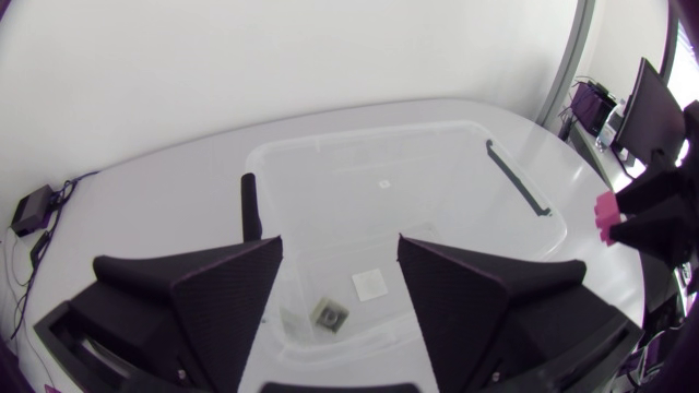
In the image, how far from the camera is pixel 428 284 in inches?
2.93

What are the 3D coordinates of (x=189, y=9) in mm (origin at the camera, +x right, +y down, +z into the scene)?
(-282, -318, 321)

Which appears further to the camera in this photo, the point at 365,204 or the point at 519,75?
the point at 519,75

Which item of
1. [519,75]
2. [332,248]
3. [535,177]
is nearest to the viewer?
[332,248]

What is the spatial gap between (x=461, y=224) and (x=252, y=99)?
50.0 centimetres

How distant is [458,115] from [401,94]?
180mm

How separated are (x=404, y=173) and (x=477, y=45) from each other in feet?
2.135

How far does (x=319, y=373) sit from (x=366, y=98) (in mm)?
615

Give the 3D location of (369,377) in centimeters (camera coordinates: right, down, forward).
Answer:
(3.6, 23.4, 22.0)

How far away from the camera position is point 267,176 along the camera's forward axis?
9.16 inches

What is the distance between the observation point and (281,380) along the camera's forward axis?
0.212 meters

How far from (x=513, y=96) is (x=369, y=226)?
40.53 inches

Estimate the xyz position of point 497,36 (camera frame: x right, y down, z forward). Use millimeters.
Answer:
(544, -486, 619)

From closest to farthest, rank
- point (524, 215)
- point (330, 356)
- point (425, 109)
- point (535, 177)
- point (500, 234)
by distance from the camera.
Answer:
1. point (330, 356)
2. point (524, 215)
3. point (500, 234)
4. point (535, 177)
5. point (425, 109)

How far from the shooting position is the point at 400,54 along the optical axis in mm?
573

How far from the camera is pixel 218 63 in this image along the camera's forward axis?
42.9 cm

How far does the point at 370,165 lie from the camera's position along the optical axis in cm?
27.2

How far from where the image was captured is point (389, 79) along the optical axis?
2.036 feet

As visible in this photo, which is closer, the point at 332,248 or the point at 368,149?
the point at 368,149

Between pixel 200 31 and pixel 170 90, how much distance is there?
0.468ft

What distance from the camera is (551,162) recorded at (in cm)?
53.3

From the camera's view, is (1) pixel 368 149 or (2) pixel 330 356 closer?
(2) pixel 330 356

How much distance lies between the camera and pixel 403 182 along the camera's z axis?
0.303 metres
